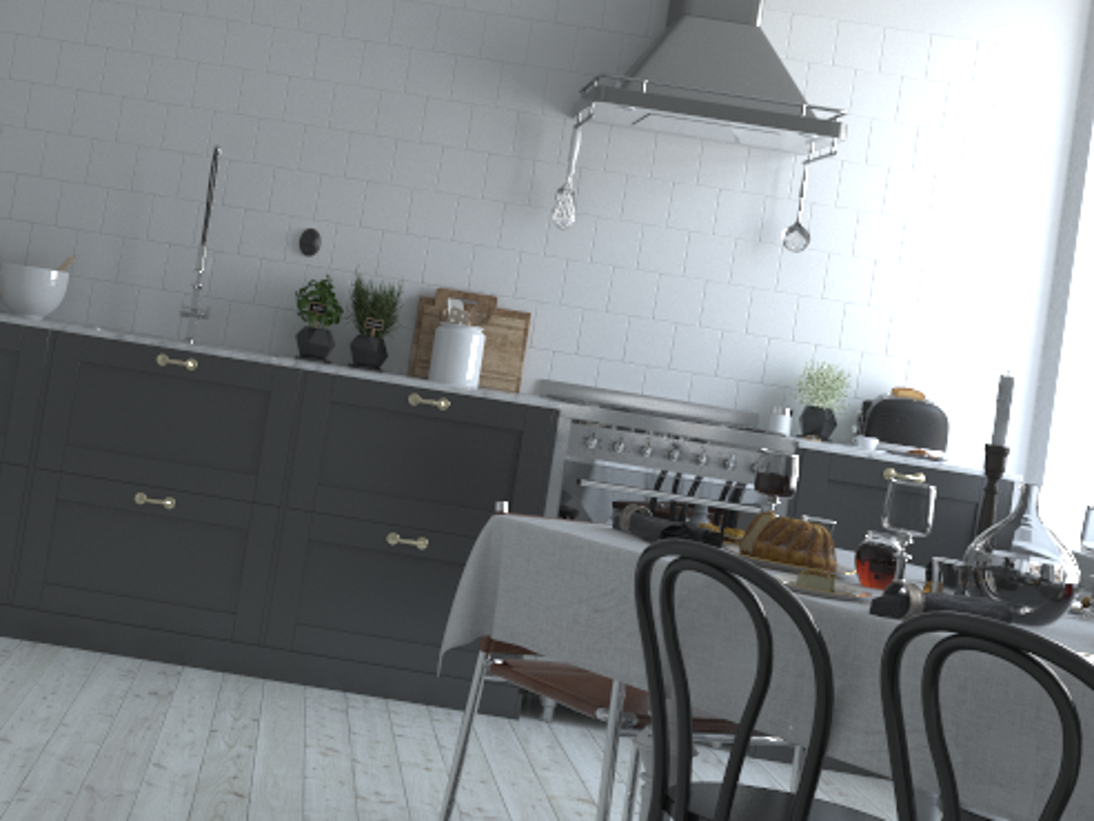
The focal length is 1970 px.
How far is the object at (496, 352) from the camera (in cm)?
703.3
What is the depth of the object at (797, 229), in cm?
695.7
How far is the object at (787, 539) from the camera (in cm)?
383.1
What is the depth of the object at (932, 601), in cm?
323.0
